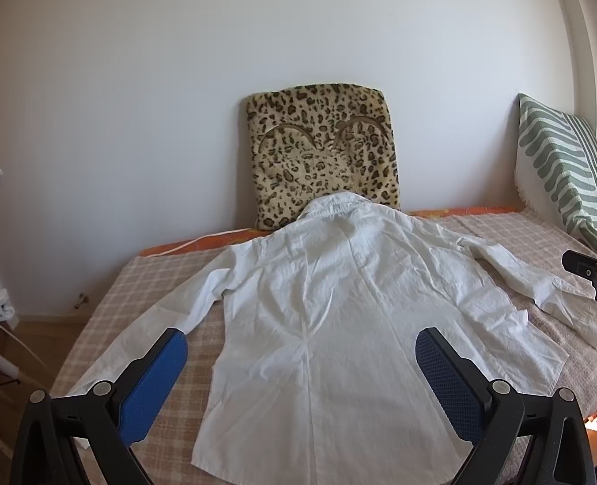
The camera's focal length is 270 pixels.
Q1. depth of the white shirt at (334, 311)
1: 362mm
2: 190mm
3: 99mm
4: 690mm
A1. 1

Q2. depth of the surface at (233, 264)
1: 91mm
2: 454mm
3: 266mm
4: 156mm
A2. 2

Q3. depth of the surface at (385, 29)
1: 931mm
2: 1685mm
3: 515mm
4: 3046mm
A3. 3

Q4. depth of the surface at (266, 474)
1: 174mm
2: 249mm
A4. 1

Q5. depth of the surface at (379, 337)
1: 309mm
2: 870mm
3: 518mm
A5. 1

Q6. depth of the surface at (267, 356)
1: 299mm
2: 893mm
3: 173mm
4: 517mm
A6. 1

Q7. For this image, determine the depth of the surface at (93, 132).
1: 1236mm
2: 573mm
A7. 2

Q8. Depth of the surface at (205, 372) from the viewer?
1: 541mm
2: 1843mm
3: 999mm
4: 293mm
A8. 4

